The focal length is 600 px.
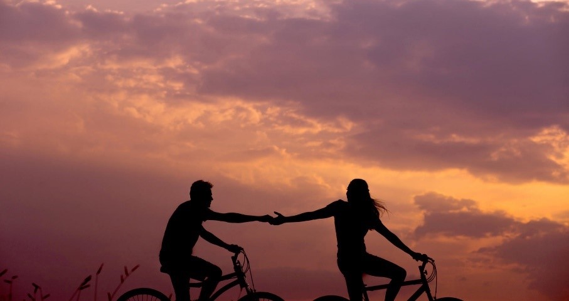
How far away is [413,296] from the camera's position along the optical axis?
9.40m

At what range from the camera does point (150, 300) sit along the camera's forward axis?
438 inches

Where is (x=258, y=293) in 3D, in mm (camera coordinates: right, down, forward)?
(-426, 2361, 10000)

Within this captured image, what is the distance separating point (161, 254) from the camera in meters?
10.3

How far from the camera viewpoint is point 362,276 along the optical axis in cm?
921

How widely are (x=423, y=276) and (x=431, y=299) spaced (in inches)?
14.3

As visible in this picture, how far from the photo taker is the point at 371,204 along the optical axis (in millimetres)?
9117

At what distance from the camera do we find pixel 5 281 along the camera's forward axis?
5176 millimetres

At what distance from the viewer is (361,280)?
9219 millimetres

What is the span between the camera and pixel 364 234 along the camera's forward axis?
9.23m

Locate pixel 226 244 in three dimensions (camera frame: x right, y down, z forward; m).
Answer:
(-1.00, 1.64, 10.47)

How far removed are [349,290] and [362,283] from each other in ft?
0.75

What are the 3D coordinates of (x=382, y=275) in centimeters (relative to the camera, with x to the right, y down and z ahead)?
(149, 189, 913)

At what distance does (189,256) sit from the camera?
10.2m
